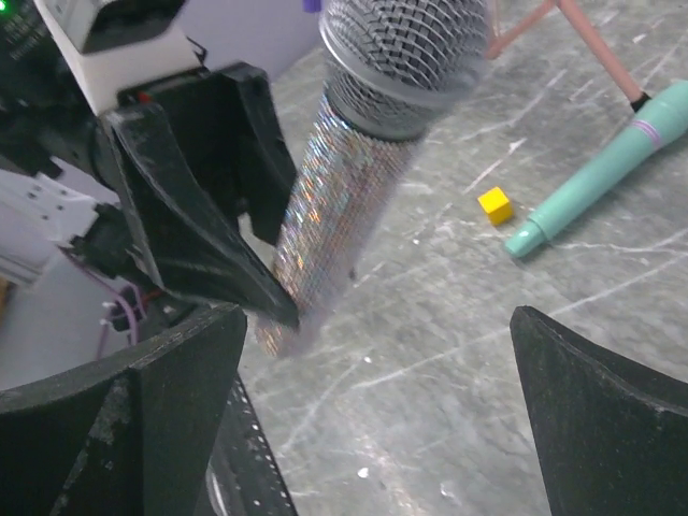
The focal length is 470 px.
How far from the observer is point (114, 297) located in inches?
29.54

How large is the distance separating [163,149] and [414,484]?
13.12 inches

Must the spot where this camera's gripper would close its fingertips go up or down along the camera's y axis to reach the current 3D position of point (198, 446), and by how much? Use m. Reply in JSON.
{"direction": "down", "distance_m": 0.029}

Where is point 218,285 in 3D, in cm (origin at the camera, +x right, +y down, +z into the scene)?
(-6.5, 1.4, 25.3)

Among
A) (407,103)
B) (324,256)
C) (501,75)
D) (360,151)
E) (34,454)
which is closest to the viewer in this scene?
(34,454)

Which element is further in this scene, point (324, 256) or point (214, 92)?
point (214, 92)

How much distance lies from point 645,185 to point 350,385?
0.35m

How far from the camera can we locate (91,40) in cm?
19.4

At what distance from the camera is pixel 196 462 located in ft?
0.39

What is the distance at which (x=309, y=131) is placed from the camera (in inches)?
29.21

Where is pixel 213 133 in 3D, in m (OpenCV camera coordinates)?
(-0.068, -0.065, 0.253)

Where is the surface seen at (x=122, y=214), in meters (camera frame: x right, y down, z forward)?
(-0.275, -0.054, 0.612)

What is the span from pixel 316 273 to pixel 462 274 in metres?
0.29

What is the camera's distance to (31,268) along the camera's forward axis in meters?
0.93

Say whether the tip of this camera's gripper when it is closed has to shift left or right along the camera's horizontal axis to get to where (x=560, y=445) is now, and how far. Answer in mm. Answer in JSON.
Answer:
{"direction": "right", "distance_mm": 39}

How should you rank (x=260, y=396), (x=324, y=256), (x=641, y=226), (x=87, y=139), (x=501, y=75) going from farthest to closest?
(x=501, y=75)
(x=260, y=396)
(x=641, y=226)
(x=87, y=139)
(x=324, y=256)

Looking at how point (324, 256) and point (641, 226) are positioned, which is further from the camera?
point (641, 226)

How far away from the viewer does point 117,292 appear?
0.75m

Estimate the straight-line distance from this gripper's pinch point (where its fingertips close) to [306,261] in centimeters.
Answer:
7.1

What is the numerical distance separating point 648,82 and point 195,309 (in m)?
0.62

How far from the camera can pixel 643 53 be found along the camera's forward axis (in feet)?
1.64

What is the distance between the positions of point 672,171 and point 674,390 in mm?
440

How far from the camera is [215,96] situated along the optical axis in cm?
24.4

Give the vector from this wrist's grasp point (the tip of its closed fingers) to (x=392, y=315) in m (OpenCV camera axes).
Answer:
(0.042, 0.043, 0.343)

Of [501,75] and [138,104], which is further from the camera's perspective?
[501,75]

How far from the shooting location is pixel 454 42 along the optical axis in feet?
0.43

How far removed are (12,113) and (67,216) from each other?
1.097 ft
